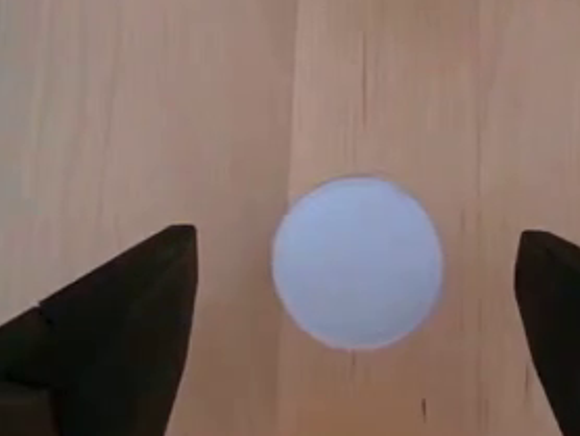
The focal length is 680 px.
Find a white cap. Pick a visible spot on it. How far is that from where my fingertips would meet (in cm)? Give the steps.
Where the fingertips would meet: pixel (360, 265), depth ≈ 11.0 cm
White cap: pixel (359, 261), depth ≈ 10.4 cm
Ahead = object depth − fingertip depth = 10.4 − 11.0 = -0.6 cm
Right of the fingertips ≈ -0.1 cm
Down from the fingertips ≈ -0.1 cm
Distance = √(ahead² + right² + down²) = √((-0.6)² + (-0.1)² + (-0.1)²) = 0.6 cm
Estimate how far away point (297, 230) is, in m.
0.10
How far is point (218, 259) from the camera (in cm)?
16.7
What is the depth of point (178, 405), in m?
0.16
